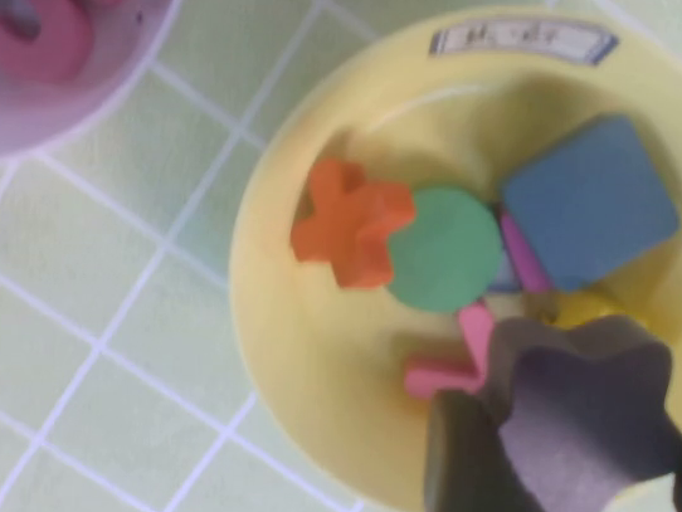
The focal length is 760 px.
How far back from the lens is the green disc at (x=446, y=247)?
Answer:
21.0 cm.
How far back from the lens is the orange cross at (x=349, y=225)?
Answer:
20.4 cm.
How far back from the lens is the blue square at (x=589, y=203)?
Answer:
19.3 cm.
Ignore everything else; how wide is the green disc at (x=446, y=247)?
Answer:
3.1 cm.
